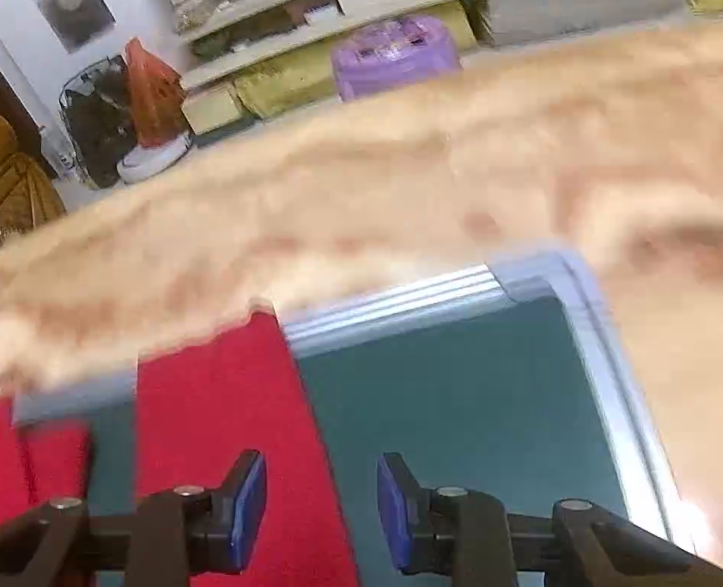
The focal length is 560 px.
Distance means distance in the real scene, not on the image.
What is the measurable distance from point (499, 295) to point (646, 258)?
83 millimetres

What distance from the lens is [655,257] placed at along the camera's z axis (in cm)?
25.7

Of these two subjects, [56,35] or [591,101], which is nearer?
[591,101]

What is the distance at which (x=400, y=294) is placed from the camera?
0.275 m

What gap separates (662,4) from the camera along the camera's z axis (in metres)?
1.426

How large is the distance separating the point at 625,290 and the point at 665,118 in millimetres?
167

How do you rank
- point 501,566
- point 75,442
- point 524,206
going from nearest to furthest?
point 501,566 < point 75,442 < point 524,206

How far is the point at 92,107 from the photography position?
177.2 cm

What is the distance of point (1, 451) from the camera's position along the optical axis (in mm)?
286

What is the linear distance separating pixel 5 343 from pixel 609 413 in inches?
18.02

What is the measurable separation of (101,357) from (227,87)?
4.960 feet

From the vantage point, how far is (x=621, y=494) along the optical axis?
172 mm

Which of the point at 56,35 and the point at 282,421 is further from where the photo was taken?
the point at 56,35

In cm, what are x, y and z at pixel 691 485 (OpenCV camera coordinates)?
(12.4, 6.8, 17.4)

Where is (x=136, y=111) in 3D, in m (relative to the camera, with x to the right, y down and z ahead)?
(-0.748, -0.631, 1.733)

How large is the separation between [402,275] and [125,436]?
0.561 ft

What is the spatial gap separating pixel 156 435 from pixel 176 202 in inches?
10.44

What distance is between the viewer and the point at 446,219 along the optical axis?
32.9 centimetres

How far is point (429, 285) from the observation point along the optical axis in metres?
0.272

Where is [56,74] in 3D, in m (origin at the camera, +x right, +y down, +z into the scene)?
(-1.169, -0.887, 1.851)

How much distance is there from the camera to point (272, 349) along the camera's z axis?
0.893 feet

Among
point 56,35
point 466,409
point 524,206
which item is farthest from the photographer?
point 56,35

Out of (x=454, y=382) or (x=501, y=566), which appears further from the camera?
(x=454, y=382)
